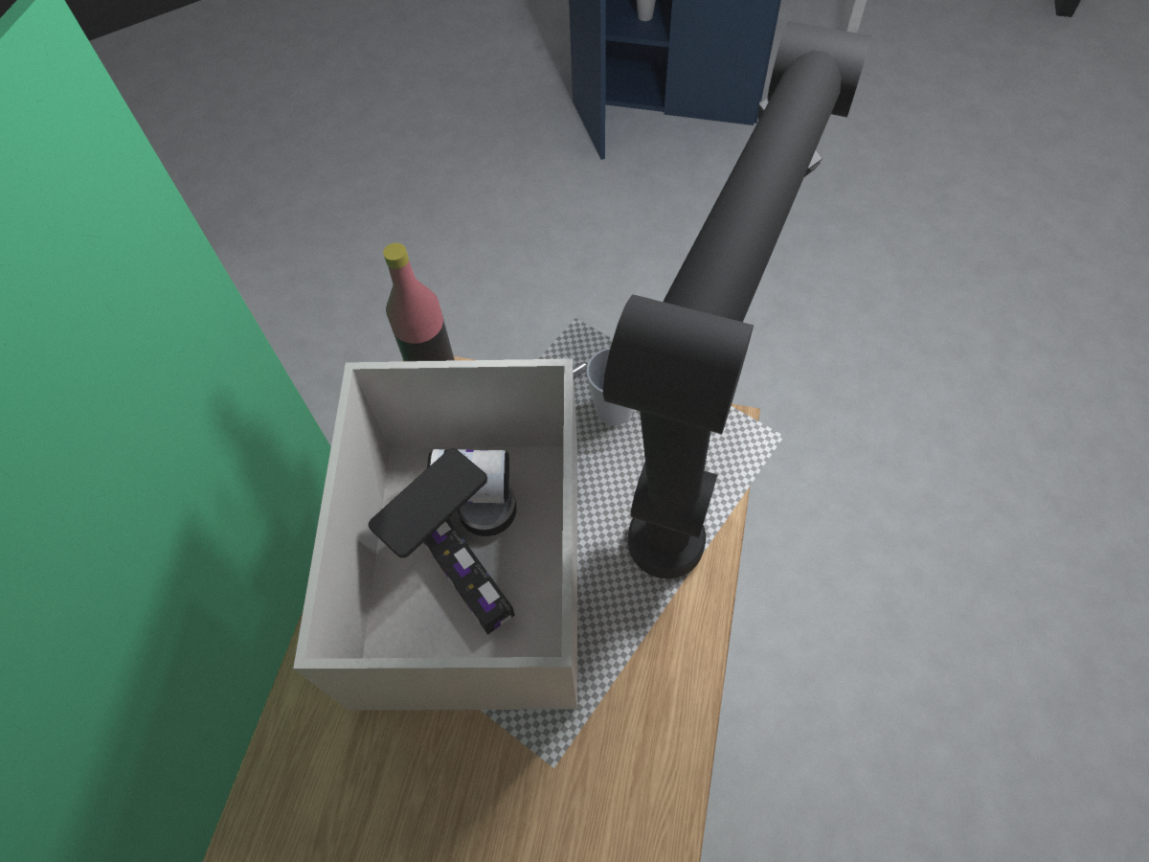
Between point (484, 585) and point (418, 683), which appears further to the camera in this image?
point (484, 585)

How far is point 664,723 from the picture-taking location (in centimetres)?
105.2

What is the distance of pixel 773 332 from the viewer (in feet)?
7.240

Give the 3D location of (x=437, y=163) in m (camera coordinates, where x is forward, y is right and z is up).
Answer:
(2.574, -0.432, 0.842)

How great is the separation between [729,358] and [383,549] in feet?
2.502

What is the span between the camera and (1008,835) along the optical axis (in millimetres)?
1590

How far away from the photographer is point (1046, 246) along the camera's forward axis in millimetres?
2328

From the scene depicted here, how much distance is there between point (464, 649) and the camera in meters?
1.103

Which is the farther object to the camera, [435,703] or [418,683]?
[435,703]

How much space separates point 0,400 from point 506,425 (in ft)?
2.023

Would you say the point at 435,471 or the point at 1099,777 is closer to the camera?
the point at 435,471

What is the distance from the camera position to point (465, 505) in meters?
1.172

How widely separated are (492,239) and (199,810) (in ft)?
5.288

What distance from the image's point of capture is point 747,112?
8.451 ft

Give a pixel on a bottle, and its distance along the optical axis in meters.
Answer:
(415, 312), 1.136 meters

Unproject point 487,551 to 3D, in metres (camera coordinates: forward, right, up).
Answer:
(1.173, -0.124, -0.172)

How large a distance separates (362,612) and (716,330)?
732 millimetres

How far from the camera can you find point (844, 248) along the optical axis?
234.8 centimetres
